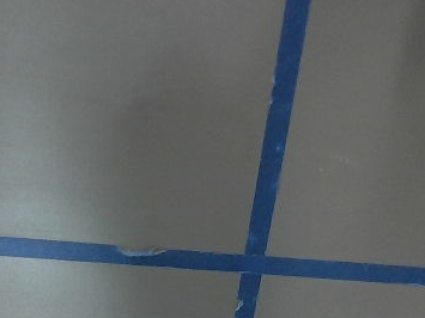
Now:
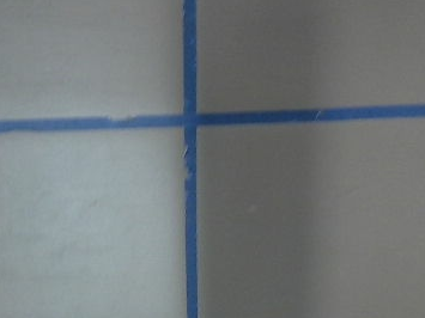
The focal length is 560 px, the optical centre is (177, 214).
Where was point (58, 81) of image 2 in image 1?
[42, 181]
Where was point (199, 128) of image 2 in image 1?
[267, 277]
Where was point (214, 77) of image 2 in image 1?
[307, 203]
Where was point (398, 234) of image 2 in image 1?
out of view
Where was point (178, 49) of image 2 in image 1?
[256, 154]
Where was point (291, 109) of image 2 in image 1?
[419, 264]
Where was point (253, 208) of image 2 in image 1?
out of view
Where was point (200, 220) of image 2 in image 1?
out of view
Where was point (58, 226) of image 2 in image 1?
out of view
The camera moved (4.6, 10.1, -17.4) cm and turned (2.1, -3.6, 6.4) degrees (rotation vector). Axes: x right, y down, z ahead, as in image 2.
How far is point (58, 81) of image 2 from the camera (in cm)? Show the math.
Same point in image 1: (42, 181)
Lens distortion: small
Without the rotation = (42, 181) rotated by (-2.1, 3.6, -6.4) degrees = (77, 215)
Disparity in y = 215 - 81 = 134 px
Pixels from centre = 215 - 214 = 1 px
Depth = (focal length × move down - pixels from centre × move ahead) / disparity = (560 × 10.1 - 1 × (-17.4)) / 134 = (5656 - (-17.4)) / 134 = 5673.4 / 134 = 42.3 cm
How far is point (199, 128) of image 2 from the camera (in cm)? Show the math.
Same point in image 1: (267, 277)
Lens distortion: small
Without the rotation = (267, 277) rotated by (-2.1, 3.6, -6.4) degrees = (312, 286)
Disparity in y = 286 - 128 = 158 px
Pixels from centre = 286 - 214 = 72 px
Depth = (focal length × move down - pixels from centre × move ahead) / disparity = (560 × 10.1 - 72 × (-17.4)) / 158 = (5656 - (-1252.8)) / 158 = 6908.8 / 158 = 43.7 cm
